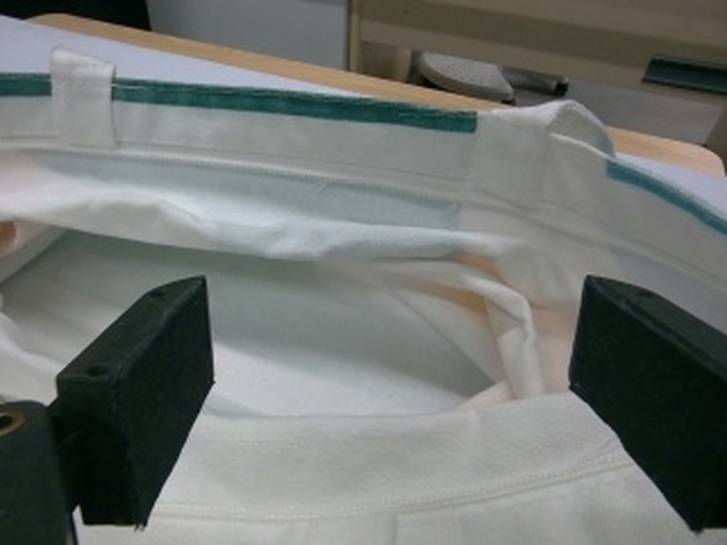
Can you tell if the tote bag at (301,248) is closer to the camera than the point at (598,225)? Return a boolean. False
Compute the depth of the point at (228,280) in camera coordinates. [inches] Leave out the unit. 10
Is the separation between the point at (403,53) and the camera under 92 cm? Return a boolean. False
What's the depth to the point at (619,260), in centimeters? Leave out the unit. 17
